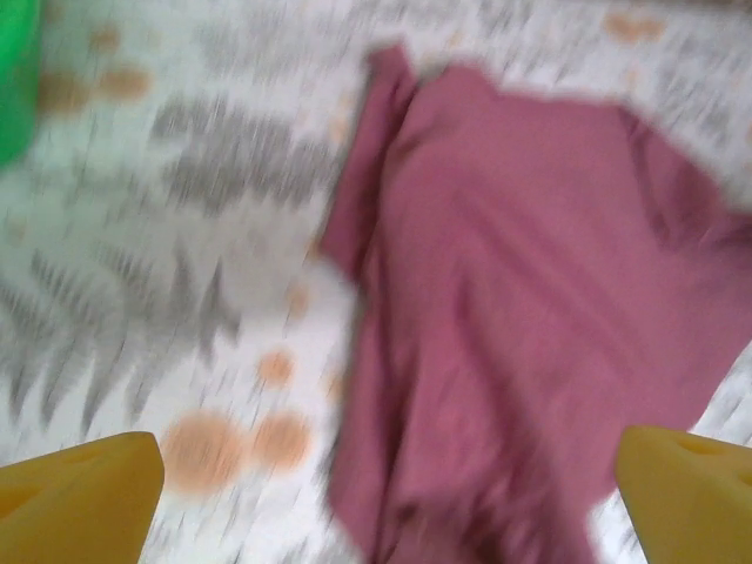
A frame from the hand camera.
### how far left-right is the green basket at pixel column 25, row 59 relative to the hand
Should be 15.9 cm left.

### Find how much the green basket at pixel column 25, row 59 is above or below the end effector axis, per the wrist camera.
7.3 cm up.

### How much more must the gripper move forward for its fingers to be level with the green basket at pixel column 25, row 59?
The green basket at pixel column 25, row 59: 15.4 cm.

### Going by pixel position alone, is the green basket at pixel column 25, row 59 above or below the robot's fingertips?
The green basket at pixel column 25, row 59 appears above the robot's fingertips in the photo.

